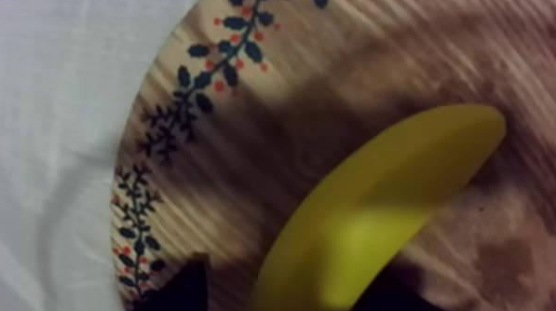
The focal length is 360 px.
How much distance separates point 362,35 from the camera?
0.425 feet

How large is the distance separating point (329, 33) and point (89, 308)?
0.22 metres

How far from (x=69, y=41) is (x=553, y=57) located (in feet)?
0.76

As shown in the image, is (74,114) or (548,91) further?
(74,114)

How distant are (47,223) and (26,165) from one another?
0.133ft

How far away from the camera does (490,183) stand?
5.20 inches

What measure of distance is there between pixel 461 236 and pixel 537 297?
0.06m

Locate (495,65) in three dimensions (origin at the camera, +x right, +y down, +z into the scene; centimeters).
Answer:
(8.6, -3.6, 12.1)

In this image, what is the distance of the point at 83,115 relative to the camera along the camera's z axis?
170mm

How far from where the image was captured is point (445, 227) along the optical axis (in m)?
0.14

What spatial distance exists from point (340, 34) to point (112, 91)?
0.11 meters

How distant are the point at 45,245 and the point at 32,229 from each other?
15mm

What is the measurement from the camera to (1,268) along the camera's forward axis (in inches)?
8.86

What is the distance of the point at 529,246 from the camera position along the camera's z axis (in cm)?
13.4

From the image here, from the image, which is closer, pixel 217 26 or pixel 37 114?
pixel 217 26

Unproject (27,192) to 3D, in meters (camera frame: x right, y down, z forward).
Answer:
(-0.164, 0.023, 0.194)

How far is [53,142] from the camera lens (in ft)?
0.59

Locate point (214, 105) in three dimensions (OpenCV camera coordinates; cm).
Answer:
(-2.6, -2.1, 14.8)

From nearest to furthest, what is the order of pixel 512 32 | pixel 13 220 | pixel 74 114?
pixel 512 32 → pixel 74 114 → pixel 13 220

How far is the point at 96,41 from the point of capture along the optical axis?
15.9 cm

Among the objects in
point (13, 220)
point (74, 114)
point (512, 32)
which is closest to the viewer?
point (512, 32)

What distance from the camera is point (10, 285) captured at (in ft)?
0.74

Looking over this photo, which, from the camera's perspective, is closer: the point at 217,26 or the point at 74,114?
the point at 217,26
